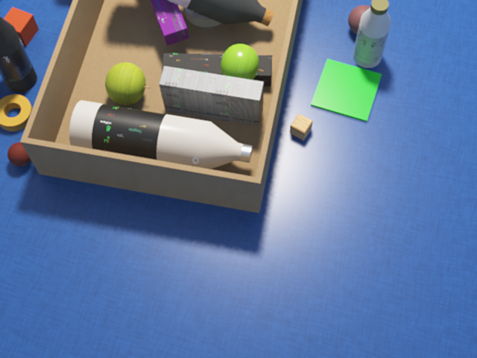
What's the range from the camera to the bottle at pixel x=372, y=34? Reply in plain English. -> It's about 1.30 m away.
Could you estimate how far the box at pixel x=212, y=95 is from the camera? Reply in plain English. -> The depth is 1.27 m.
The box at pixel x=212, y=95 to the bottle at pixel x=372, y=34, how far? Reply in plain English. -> Around 0.31 m, point to point.
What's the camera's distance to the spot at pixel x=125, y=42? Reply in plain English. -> 1.42 m, roughly.
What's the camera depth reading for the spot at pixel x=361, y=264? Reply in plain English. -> Somewhere near 1.22 m.
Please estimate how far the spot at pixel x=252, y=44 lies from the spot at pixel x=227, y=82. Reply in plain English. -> Around 0.18 m, point to point.
